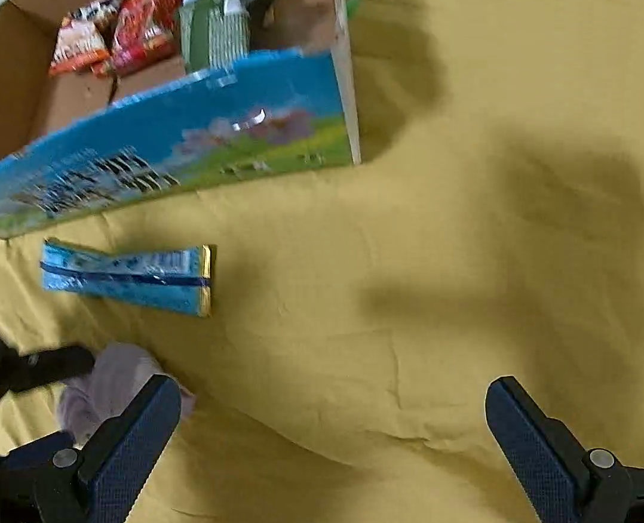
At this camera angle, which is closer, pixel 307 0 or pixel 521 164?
pixel 521 164

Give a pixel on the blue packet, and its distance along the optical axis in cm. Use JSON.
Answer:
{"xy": [126, 274], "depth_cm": 20.7}

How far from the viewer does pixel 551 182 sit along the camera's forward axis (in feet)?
0.557

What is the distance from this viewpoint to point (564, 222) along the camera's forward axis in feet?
0.545

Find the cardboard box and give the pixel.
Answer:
(12,54)

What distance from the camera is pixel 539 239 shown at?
169 millimetres

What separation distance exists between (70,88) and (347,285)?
29.4 cm

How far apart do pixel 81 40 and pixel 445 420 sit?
37.3cm

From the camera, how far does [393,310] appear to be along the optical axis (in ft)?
0.592

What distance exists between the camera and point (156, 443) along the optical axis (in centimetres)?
8.4

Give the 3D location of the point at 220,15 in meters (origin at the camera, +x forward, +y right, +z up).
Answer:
(0.168, -0.057, 0.138)

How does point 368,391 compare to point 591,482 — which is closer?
point 591,482

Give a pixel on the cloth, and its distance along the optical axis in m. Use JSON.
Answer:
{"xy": [114, 388], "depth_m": 0.182}

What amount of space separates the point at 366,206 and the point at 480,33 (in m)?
0.140

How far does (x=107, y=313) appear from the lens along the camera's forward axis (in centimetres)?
20.9

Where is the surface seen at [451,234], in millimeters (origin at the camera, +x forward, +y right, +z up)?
(179, 65, 14)

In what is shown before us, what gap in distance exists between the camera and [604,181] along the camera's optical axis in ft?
0.529

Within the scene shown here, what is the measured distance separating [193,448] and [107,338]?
0.089m

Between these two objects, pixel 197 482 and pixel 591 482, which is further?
pixel 197 482

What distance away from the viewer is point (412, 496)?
0.165m
